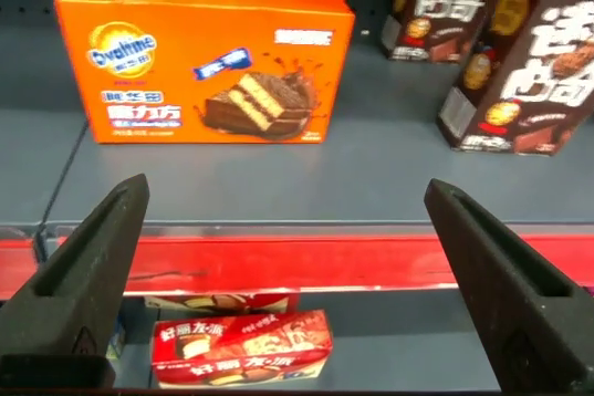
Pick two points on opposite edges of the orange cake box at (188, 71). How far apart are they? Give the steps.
Physical size ≈ 17.4 cm
Opposite edges: (74, 71), (340, 71)
Apparent size = 340 − 74 = 266 px
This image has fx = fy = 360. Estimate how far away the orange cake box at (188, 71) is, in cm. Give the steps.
Depth = focal length × physical size / apparent size = 360 × 17.4 / 266 = 23.5 cm
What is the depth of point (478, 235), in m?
0.094
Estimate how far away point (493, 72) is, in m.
0.261
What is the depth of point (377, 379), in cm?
59.4
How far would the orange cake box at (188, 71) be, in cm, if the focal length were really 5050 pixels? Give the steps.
Depth = focal length × physical size / apparent size = 5050 × 17.4 / 266 = 330.3 cm
